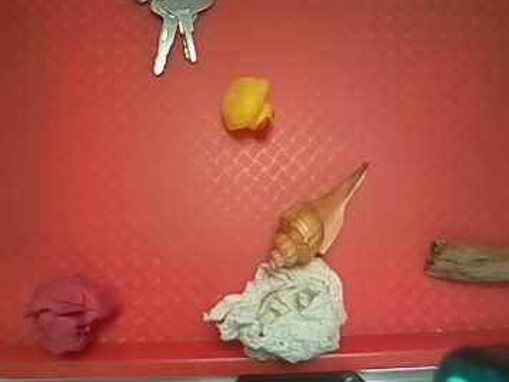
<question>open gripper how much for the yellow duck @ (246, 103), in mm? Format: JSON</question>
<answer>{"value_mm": 28}</answer>
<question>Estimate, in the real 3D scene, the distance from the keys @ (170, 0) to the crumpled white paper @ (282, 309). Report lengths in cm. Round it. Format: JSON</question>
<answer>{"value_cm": 20}</answer>
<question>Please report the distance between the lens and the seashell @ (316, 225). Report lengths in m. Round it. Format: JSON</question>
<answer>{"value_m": 0.27}</answer>
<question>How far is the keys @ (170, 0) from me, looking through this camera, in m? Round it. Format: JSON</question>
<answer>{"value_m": 0.29}</answer>
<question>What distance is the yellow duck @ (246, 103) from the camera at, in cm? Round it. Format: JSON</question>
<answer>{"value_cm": 27}</answer>
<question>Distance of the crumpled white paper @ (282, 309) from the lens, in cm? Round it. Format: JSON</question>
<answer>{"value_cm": 25}</answer>
